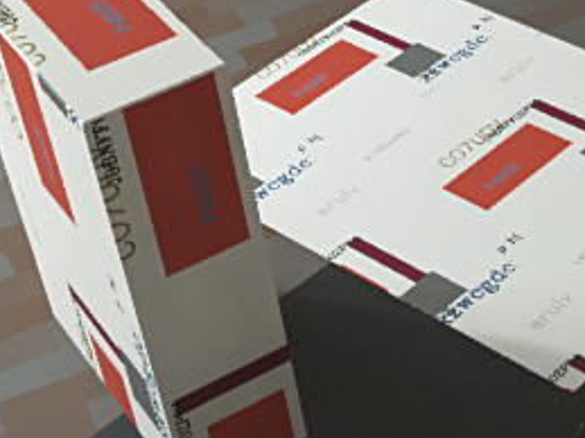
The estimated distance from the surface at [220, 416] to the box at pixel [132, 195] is 12.3 centimetres.
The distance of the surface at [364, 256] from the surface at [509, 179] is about 8.8 centimetres.
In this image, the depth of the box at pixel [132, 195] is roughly 62.9 centimetres.
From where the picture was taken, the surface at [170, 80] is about 61.6 centimetres away.
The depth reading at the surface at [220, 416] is 70.8 centimetres.
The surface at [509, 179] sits 85.6 centimetres from the camera.
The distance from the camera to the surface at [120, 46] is 63.8 centimetres.
